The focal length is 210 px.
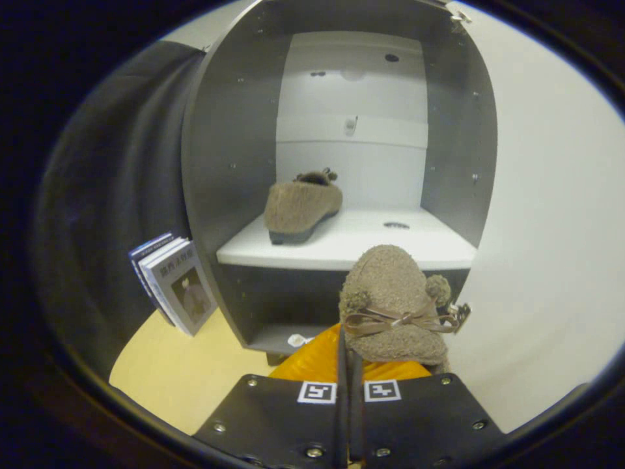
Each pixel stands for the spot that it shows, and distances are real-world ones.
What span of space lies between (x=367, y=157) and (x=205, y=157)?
34.0 centimetres

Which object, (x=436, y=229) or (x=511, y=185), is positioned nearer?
(x=511, y=185)

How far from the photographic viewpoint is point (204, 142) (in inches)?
7.79

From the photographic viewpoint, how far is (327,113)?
1.321 feet

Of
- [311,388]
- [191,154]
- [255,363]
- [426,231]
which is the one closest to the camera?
[311,388]

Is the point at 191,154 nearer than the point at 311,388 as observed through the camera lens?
No

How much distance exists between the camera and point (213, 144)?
21.8 centimetres

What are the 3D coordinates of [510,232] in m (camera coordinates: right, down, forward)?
(0.200, -0.005, 0.150)

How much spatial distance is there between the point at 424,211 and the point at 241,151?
0.39 meters

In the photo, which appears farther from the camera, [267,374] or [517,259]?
[267,374]

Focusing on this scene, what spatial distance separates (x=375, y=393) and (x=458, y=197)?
34.0 cm

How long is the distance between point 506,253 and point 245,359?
542 millimetres

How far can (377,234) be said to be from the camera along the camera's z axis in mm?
292

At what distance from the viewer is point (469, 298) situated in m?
0.21

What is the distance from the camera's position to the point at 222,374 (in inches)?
13.62

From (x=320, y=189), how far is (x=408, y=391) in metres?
0.26

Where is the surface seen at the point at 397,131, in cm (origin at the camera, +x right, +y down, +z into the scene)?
(17.5, -26.4, 39.4)

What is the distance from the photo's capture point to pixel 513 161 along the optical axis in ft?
0.43

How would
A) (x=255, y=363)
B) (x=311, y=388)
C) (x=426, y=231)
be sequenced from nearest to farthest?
(x=311, y=388) < (x=426, y=231) < (x=255, y=363)

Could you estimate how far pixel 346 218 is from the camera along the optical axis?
370mm

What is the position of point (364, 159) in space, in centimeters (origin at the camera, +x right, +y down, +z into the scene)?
(10.8, -19.1, 43.2)

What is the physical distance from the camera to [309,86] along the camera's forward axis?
381mm

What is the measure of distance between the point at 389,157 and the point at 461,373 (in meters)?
0.49
